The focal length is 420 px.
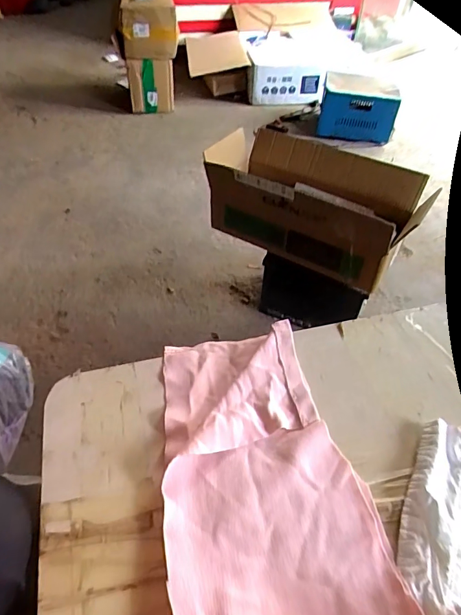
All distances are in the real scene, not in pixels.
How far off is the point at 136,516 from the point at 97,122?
1719 millimetres

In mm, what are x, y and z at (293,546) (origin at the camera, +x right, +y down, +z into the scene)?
(43, 162, 288)

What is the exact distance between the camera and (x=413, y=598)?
258 mm

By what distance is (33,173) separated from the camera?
139.4 cm

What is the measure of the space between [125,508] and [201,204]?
105.2 centimetres

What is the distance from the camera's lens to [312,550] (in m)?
0.286

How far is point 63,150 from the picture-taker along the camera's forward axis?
162.3 centimetres

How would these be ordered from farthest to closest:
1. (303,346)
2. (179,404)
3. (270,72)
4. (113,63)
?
(113,63)
(270,72)
(303,346)
(179,404)

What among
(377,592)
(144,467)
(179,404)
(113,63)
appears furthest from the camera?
(113,63)

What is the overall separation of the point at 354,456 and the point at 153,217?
1.035m

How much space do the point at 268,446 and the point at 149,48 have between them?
1.551 meters

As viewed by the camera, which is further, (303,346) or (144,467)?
(303,346)

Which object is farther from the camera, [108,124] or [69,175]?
[108,124]

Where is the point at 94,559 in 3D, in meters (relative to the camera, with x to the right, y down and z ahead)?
(-0.090, 0.167, 0.281)

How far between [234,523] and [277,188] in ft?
1.943

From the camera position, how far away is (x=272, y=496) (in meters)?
0.306

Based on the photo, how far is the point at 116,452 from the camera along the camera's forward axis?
1.094 ft

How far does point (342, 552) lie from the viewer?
28.4 cm

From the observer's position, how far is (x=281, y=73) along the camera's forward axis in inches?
60.82

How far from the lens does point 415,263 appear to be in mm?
1120

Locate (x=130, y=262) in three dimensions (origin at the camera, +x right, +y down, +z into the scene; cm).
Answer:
(-27.0, -12.2, 114.6)

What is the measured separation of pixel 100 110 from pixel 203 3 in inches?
24.51
